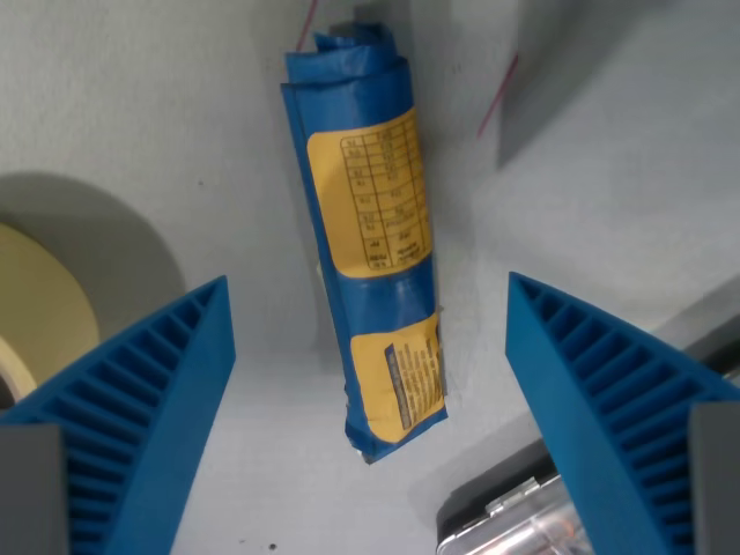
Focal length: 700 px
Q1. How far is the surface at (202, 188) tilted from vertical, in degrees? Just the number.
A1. 90

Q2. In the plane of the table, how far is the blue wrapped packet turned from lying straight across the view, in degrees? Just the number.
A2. 82

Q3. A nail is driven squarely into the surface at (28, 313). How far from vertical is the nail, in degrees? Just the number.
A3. 88

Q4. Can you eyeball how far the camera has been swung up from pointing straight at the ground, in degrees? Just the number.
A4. 26

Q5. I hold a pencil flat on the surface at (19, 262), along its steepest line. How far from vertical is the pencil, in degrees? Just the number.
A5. 1

